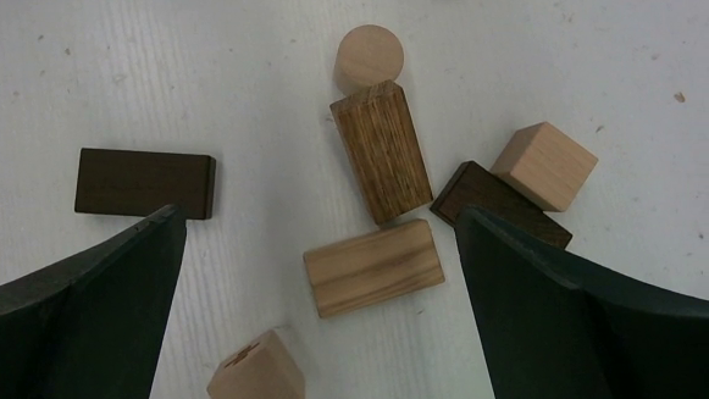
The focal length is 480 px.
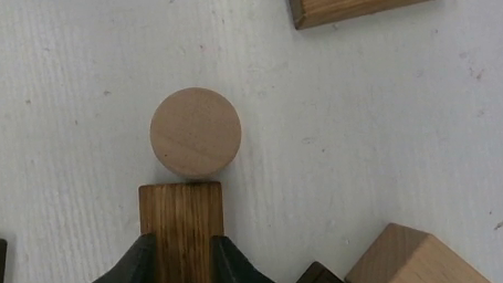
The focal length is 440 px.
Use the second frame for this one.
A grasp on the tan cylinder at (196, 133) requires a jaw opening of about 1 inch.
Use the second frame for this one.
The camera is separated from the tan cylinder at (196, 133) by 6 inches.
